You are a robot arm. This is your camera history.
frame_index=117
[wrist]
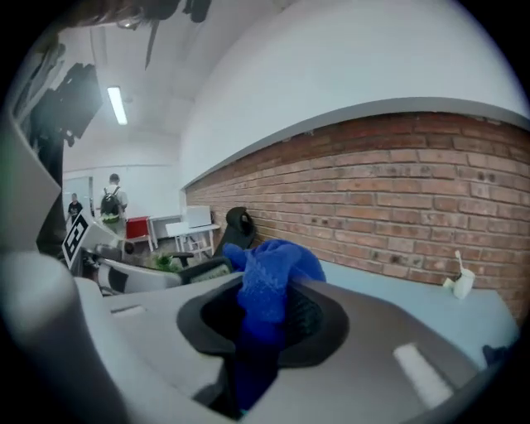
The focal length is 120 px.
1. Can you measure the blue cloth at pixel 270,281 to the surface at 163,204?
Around 3.50 m, point to point.
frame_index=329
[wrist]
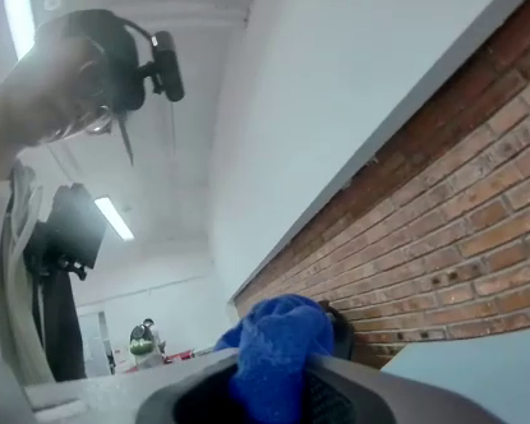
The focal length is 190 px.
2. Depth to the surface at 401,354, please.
0.46 m.
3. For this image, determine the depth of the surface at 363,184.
The camera is 0.71 m from the surface at 363,184.
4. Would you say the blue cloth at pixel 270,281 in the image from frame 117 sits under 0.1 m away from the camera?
yes
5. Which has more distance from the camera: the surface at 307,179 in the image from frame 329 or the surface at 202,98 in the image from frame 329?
I think the surface at 202,98 in the image from frame 329.
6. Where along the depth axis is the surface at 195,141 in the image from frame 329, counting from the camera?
It's 2.12 m away.
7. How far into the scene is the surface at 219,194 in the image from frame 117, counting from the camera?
The depth is 1.42 m.
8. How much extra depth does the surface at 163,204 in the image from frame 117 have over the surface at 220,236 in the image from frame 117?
I'd say 1.02 m.
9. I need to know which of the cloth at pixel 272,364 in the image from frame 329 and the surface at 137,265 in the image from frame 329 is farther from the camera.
Looks like the surface at 137,265 in the image from frame 329.
